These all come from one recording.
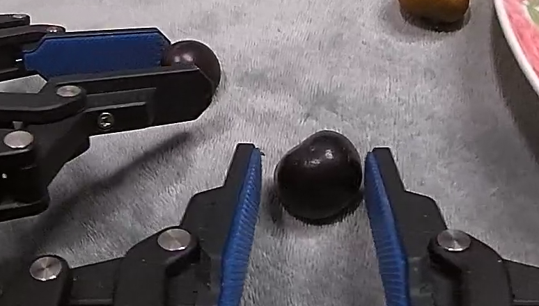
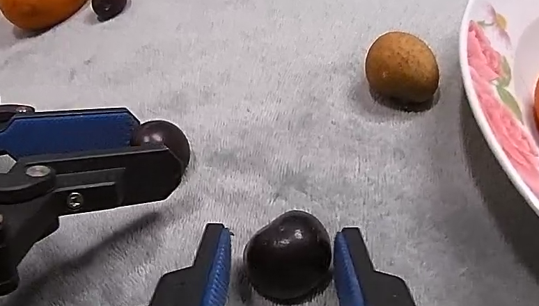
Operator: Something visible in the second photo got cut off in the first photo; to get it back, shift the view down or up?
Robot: up
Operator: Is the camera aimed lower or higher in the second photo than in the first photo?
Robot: higher
